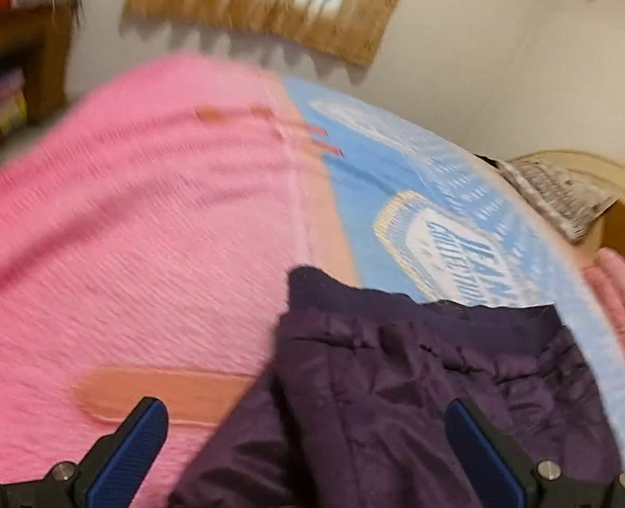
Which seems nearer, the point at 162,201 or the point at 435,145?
the point at 162,201

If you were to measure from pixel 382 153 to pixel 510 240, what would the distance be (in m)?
0.31

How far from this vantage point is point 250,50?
5.429 ft

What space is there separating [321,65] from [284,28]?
1.100 feet

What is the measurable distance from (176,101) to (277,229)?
273 mm

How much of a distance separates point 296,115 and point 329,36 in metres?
1.47

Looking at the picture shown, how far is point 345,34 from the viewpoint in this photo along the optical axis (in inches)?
63.83

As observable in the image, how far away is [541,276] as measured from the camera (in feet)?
1.78

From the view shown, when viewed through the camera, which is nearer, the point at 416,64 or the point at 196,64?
the point at 196,64

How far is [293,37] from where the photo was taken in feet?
5.22

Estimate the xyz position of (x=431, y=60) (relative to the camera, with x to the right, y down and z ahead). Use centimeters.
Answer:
(76.7, -128.7, 180.3)

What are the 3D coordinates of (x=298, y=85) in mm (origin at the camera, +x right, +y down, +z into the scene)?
(-36, -482, 858)

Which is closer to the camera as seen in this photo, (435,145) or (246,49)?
(435,145)

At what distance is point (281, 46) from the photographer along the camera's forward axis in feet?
5.48

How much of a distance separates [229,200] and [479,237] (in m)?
0.42

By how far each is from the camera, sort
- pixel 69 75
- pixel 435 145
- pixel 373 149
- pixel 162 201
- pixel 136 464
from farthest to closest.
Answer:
pixel 69 75 > pixel 435 145 > pixel 373 149 > pixel 162 201 > pixel 136 464

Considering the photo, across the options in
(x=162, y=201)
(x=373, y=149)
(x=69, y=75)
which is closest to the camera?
(x=162, y=201)

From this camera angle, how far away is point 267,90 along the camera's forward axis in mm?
662

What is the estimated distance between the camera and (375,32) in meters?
1.63

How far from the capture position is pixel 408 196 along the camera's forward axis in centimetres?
49.3

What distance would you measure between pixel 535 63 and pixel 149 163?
8.259ft

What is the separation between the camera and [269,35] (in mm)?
1610

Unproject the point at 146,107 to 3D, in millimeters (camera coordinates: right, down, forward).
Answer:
(-201, -190, 350)
